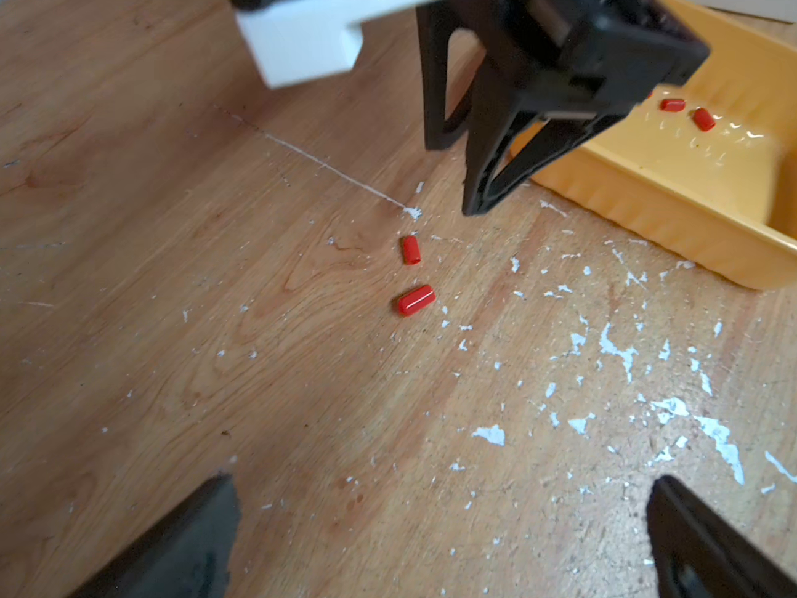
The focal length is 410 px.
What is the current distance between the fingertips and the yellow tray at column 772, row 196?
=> About 35.8 centimetres.
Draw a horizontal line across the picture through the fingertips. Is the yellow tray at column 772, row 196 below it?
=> No.
